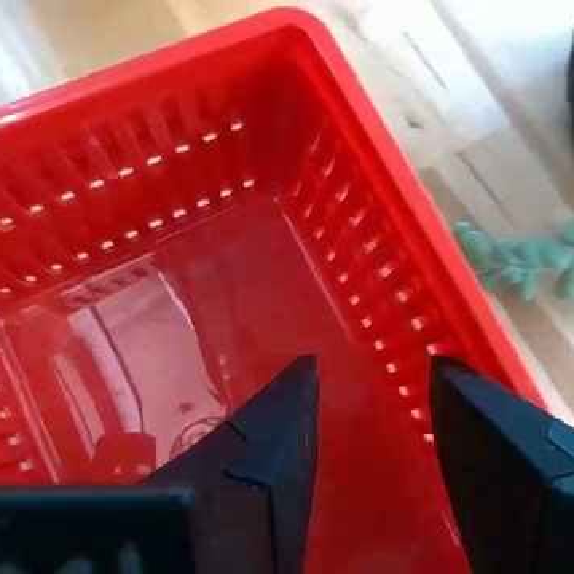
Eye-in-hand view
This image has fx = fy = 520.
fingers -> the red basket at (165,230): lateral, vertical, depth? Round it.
0.06 m left, 0.02 m up, 0.06 m forward
